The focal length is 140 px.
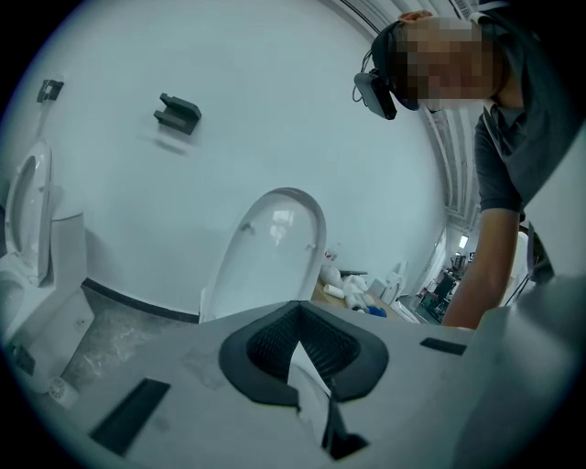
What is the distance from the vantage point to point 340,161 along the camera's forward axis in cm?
70.7

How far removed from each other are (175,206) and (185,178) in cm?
12.7

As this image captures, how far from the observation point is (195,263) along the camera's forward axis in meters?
0.572

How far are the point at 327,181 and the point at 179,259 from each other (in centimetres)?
84.7

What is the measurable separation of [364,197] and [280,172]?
0.600 m

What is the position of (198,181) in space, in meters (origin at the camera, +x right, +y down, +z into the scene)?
(-0.396, -0.220, 0.482)

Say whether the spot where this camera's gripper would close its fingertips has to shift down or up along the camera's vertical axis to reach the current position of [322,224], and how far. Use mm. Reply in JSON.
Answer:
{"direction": "up", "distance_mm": 92}

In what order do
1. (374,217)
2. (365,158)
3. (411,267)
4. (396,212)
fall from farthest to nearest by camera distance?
(411,267) > (396,212) > (374,217) > (365,158)

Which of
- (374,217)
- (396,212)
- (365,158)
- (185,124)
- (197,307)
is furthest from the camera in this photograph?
(396,212)

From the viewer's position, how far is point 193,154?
0.437 meters

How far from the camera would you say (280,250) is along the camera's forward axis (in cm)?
47.4

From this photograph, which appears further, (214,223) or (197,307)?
(197,307)

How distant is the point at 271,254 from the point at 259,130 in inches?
20.60

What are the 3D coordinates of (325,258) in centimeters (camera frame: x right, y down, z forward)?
(17.7, 13.5, 77.3)

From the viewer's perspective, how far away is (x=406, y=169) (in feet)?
3.280

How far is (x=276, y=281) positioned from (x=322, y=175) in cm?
57.3

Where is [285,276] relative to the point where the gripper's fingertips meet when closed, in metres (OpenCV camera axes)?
(-0.043, 0.101, 0.395)

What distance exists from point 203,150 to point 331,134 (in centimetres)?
62.9

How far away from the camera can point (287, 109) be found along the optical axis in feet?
1.664

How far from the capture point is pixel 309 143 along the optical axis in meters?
0.610

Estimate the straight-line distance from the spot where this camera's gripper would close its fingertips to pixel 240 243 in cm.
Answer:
32.5

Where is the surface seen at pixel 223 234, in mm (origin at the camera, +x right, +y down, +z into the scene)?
(-322, -5, 591)

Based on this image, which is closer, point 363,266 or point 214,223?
point 214,223

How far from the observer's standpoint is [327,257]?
77.4 centimetres

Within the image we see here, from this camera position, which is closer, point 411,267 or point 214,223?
point 214,223

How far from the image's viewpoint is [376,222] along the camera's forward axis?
994mm

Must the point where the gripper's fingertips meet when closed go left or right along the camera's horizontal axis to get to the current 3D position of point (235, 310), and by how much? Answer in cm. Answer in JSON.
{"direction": "left", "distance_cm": 21.1}
